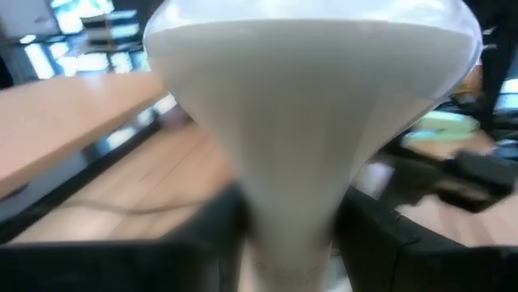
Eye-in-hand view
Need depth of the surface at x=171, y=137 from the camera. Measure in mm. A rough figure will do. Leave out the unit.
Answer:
656
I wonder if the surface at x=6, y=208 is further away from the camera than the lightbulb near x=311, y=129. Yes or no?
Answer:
Yes.
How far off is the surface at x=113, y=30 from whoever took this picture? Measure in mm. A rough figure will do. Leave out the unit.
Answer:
2106
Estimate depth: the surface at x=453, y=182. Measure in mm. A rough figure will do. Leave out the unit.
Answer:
173
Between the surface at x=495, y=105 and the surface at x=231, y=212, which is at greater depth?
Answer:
surface at x=495, y=105
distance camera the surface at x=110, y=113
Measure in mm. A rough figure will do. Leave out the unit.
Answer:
634
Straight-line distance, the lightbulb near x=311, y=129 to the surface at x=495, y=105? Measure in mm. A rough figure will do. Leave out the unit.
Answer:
622
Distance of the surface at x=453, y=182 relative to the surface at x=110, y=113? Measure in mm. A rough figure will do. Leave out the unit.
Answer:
686
